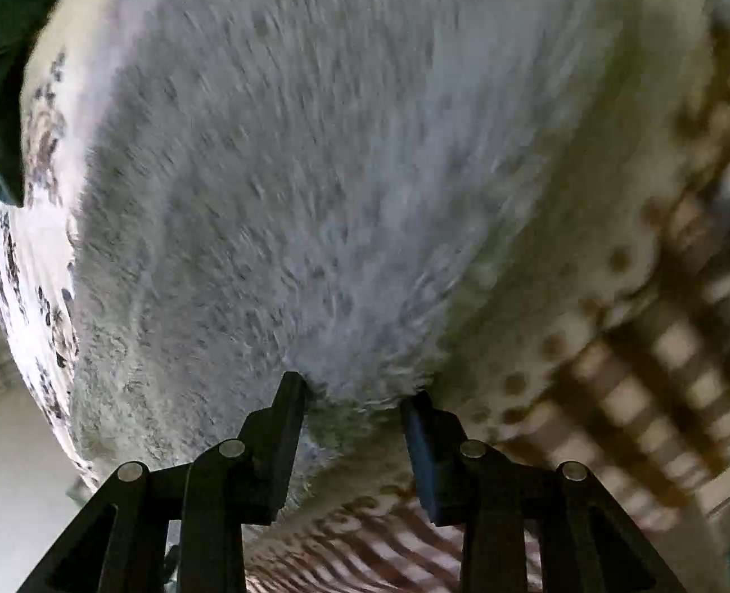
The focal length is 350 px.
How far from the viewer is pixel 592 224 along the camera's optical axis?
0.091 metres

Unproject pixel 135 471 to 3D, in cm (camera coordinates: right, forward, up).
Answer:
(-5.6, 6.4, -4.4)

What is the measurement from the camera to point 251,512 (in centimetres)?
6.4

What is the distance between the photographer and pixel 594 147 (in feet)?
0.275

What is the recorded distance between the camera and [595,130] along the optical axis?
8.2 cm

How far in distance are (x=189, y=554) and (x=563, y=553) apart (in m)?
0.072

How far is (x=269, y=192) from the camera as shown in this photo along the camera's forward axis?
12.9 centimetres

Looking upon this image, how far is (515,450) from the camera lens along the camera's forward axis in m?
0.120

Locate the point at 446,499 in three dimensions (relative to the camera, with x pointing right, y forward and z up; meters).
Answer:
(0.019, 0.066, -0.045)

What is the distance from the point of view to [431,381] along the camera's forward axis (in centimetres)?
12.5

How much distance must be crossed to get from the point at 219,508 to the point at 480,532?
2.02 inches

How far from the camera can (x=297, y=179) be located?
0.123m

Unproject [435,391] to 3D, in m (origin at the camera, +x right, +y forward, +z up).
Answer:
(0.027, 0.127, -0.036)

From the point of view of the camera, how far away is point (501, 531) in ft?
0.167
